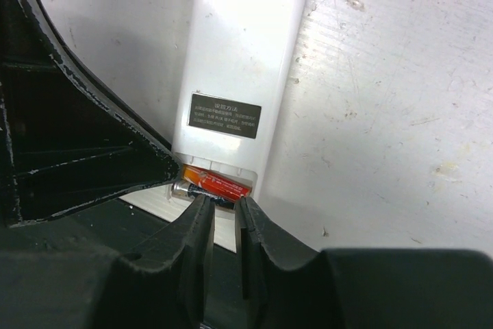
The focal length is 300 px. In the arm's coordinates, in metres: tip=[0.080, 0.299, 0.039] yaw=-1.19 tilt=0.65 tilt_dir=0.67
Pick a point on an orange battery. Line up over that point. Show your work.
Orange battery: at (216, 184)
Where the gripper would land: (230, 190)
Offset right in the picture ≈ -0.008 m
Offset up in the picture ≈ 0.003 m
Picture right, in the arm's axes = (cos(yaw), sin(yaw)) = (cos(-1.19), sin(-1.19)) = (0.372, -0.928)
Picture up, in the arm's axes = (-sin(yaw), cos(yaw)) = (0.928, 0.372)
Move = offset right × picture right + offset up × picture up = -0.008 × (0.372, -0.928) + 0.003 × (0.928, 0.372) = (0.000, 0.009) m
New position = tip + move = (0.080, 0.299) + (0.000, 0.009) = (0.080, 0.308) m
Distance to move = √(0.000² + 0.009²) = 0.009 m
Lined up to begin with (within 0.02 m)? 0.009 < 0.02, so yes
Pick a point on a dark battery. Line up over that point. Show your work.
Dark battery: at (184, 188)
Where the gripper would land: (230, 190)
Offset right in the picture ≈ -0.029 m
Offset up in the picture ≈ -0.003 m
Picture right, in the arm's axes = (cos(yaw), sin(yaw)) = (cos(-1.19), sin(-1.19)) = (0.372, -0.928)
Picture up, in the arm's axes = (-sin(yaw), cos(yaw)) = (0.928, 0.372)
Move = offset right × picture right + offset up × picture up = -0.029 × (0.372, -0.928) + (-0.003) × (0.928, 0.372) = (-0.014, 0.026) m
New position = tip + move = (0.080, 0.299) + (-0.014, 0.026) = (0.066, 0.325) m
Distance to move = √((-0.014)² + 0.026²) = 0.030 m
Lined up to begin with (within 0.02 m)? 0.030 ≥ 0.02, so no
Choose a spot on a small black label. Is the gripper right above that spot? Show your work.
Small black label: at (224, 116)
Where the gripper would land: (230, 190)
Offset right in the picture ≈ -0.003 m
Offset up in the picture ≈ 0.041 m
Picture right, in the arm's axes = (cos(yaw), sin(yaw)) = (cos(-1.19), sin(-1.19)) = (0.372, -0.928)
Picture up, in the arm's axes = (-sin(yaw), cos(yaw)) = (0.928, 0.372)
Move = offset right × picture right + offset up × picture up = -0.003 × (0.372, -0.928) + 0.041 × (0.928, 0.372) = (0.037, 0.018) m
New position = tip + move = (0.080, 0.299) + (0.037, 0.018) = (0.117, 0.317) m
Distance to move = √(0.037² + 0.018²) = 0.041 m
Lined up (within 0.02 m)? 0.041 ≥ 0.02, so no
